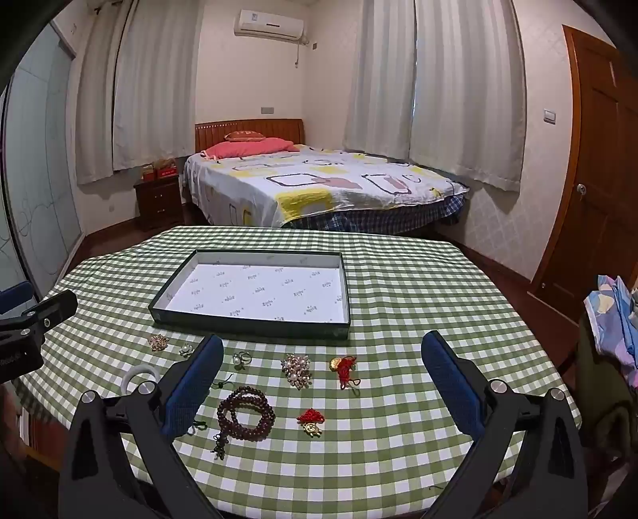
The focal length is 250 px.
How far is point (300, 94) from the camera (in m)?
2.60
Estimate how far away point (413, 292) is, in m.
0.46
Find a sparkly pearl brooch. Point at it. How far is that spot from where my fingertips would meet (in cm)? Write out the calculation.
Where the fingertips would meet: at (324, 334), depth: about 12.9 cm
Sparkly pearl brooch: at (296, 369), depth: about 29.3 cm
Forward = object depth - fingertip depth = 29.3 - 12.9 = 16.4 cm
Right of the fingertips: about -3.4 cm
Down from the fingertips: about 9.3 cm
Distance = sqrt(forward^2 + right^2 + down^2) = sqrt(16.4^2 + (-3.4)^2 + 9.3^2) = 19.2 cm
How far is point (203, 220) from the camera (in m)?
2.07
